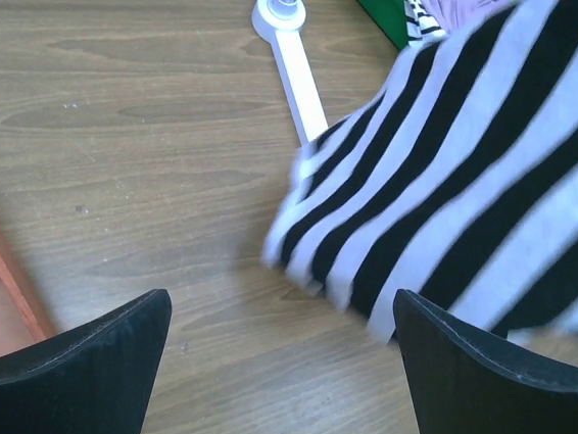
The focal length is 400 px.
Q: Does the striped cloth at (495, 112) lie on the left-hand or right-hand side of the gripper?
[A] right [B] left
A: [A]
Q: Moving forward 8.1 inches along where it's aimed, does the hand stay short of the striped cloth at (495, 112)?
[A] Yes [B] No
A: [B]
